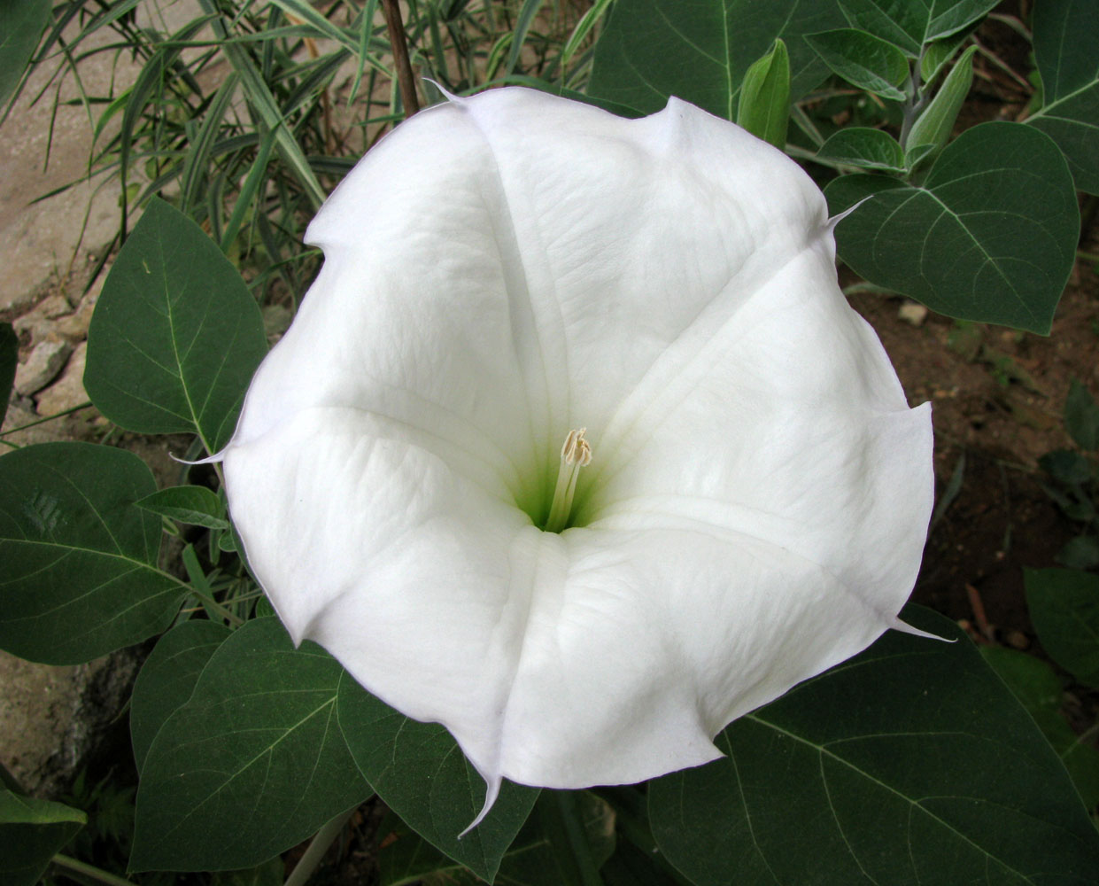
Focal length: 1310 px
(1) Camera distance of the flower center, in m?
Solution: 0.318
(2) Which lies at the greater depth: the spot at pixel (758, 310) or the spot at pixel (933, 122)?
Solution: spot at pixel (933, 122)
(3) Depth to the green leaf at (246, 759), please. Report lengths in m.
Solution: 0.334
(4) Can you tell how far the spot at pixel (223, 362) is from the camera, in m?
Solution: 0.359
(5) How far is the flower center at (567, 479) to the green leaf at (246, 759), in m?
Solution: 0.110
(6) Checking: how far is the spot at pixel (147, 366) from my camera right now, in m?
Solution: 0.362
